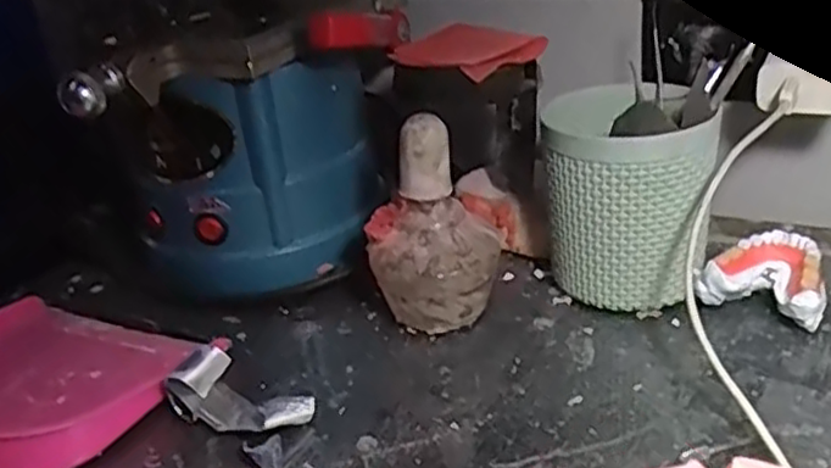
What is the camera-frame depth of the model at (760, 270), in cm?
44.5
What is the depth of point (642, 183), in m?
0.42
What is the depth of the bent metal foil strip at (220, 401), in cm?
40.5
